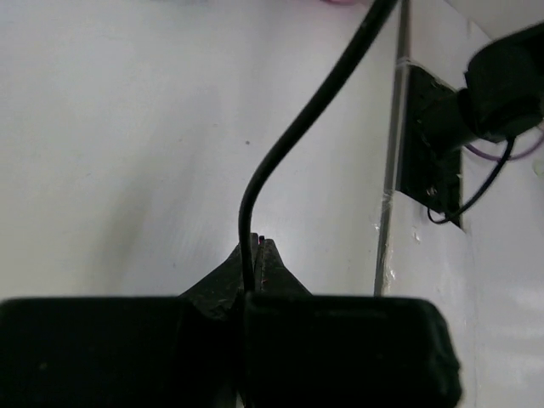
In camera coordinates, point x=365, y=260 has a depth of 33.0 cm.
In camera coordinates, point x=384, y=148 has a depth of 39.1 cm.
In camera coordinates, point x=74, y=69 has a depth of 24.4 cm.
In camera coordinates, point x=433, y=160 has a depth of 41.2 cm.
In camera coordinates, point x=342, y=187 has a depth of 34.2 cm.
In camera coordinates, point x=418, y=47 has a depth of 47.1 cm.
